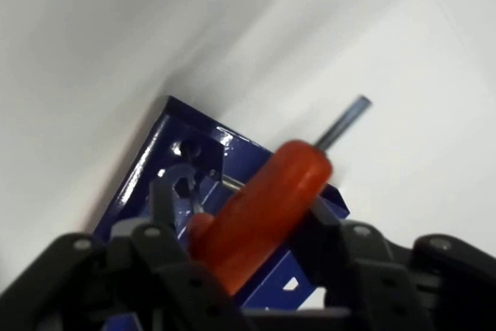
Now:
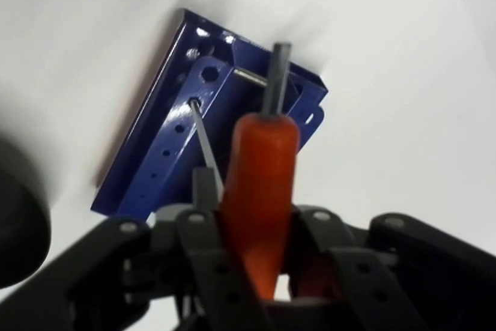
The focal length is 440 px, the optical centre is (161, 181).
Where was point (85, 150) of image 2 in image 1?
hidden
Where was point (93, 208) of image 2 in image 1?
out of view
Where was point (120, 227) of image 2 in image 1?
on the gripper
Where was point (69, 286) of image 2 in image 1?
on the gripper
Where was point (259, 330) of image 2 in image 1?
on the gripper
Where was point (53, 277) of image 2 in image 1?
on the gripper
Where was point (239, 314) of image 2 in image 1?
on the gripper
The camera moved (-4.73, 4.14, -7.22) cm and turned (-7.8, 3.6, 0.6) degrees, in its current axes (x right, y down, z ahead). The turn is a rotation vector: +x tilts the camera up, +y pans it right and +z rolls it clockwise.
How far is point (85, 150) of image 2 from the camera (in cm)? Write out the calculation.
Match in image 1: hidden, so can't triangulate
Depth by eye ≈ 42.8 cm
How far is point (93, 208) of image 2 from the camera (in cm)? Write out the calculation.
Match in image 1: out of view, so can't triangulate
Depth by eye ≈ 44.5 cm
